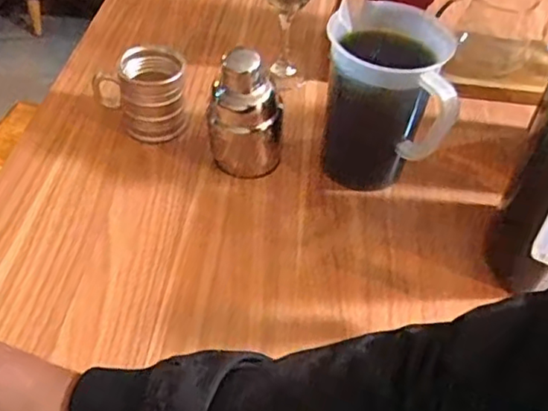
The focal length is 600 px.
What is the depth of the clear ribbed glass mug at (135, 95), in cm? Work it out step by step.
Endpoints: (141, 45), (141, 142)
Physical size ≈ 11.3 cm
Apparent size = 142 − 45 = 97 px
Distance = focal length × physical size ÷ apparent size = 600 × 11.3 ÷ 97 = 69.9 cm
